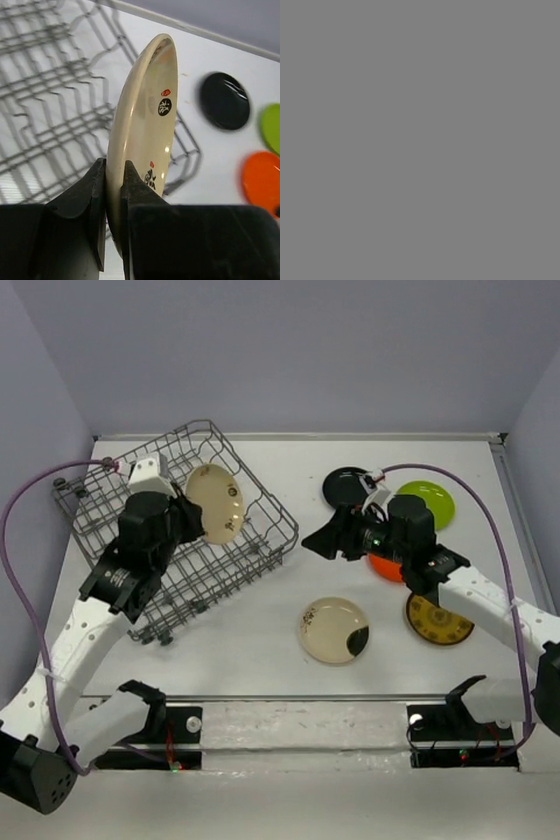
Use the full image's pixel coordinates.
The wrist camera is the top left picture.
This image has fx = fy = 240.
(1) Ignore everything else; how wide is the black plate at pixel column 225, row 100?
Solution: 14.5cm
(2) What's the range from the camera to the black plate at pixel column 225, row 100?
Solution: 56.1cm
